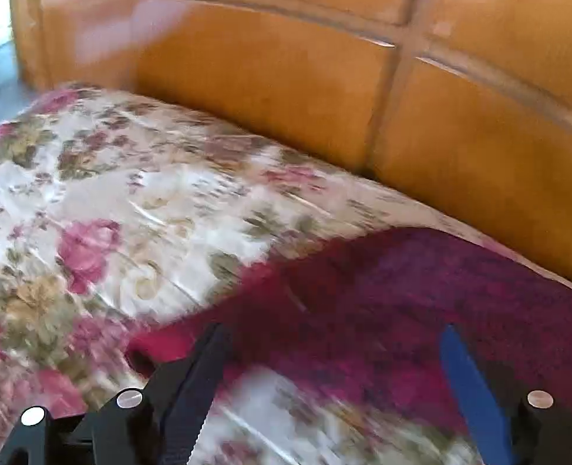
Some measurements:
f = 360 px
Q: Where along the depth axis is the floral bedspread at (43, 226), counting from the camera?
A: 0.249 m
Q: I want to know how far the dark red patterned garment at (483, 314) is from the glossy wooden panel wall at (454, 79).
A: 0.196 m
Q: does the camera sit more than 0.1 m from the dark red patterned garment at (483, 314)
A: Yes
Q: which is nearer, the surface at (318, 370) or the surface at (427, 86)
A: The surface at (318, 370)
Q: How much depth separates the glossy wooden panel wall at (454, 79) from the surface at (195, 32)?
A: 0.098 m
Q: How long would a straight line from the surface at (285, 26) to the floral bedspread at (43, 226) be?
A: 0.282 m
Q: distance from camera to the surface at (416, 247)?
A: 0.264 m
